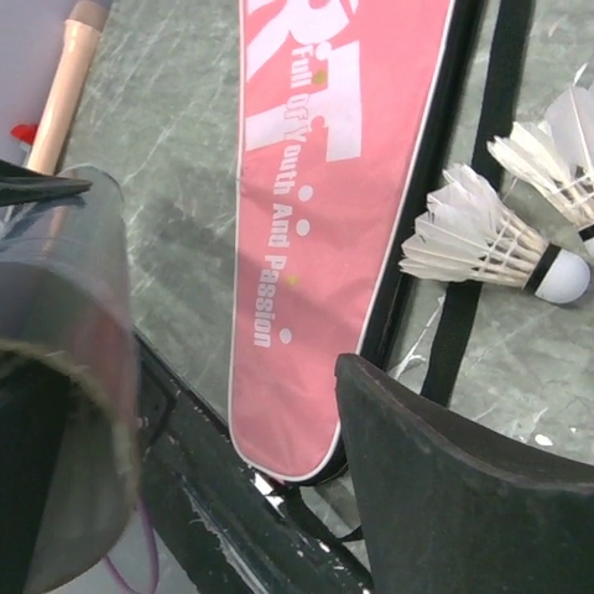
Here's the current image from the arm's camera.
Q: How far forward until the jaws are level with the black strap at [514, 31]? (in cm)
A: 23.3 cm
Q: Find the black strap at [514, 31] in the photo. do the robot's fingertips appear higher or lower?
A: Lower
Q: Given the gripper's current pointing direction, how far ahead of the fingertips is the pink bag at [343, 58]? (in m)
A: 0.285 m
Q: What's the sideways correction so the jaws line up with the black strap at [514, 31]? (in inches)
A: 6.9 in to the right
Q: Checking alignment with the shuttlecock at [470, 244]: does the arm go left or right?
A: Right
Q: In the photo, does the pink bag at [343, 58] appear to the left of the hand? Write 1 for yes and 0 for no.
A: 0
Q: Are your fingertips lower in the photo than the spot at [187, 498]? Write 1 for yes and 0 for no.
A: 0
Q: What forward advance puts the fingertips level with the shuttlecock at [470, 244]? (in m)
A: 0.112 m
